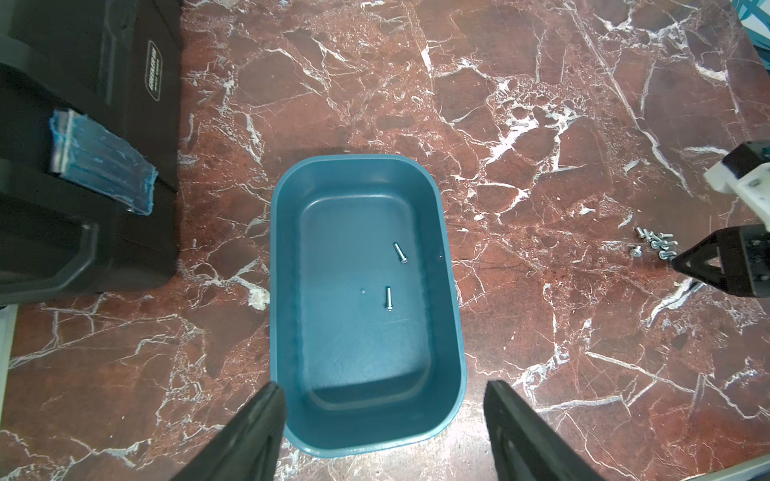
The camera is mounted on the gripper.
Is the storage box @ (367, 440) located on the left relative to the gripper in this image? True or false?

true

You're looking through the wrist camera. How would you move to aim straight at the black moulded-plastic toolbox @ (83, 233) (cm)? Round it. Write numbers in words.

left by twenty centimetres / up by one centimetre

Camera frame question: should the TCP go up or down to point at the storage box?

down

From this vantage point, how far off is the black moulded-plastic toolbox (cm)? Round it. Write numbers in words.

eighteen centimetres

